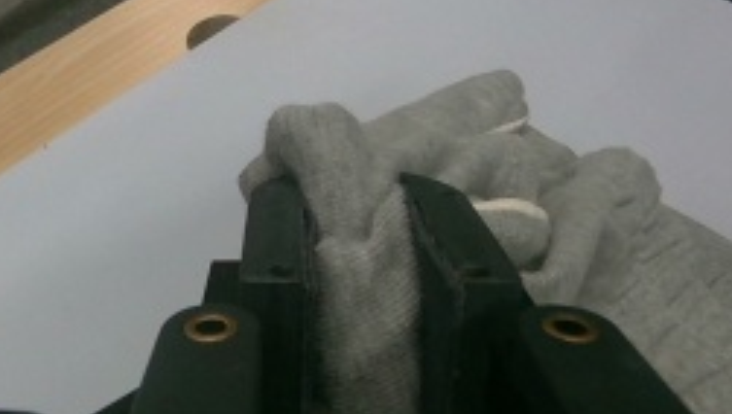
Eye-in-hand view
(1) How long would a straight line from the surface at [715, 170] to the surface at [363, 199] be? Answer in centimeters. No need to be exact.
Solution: 33 cm
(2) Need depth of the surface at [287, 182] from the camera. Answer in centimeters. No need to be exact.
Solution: 12 cm
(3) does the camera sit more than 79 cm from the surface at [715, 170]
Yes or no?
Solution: No
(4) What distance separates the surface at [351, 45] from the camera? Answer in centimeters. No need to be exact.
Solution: 41 cm
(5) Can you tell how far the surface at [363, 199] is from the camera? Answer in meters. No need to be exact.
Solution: 0.10 m
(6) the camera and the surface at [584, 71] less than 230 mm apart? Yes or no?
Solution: No
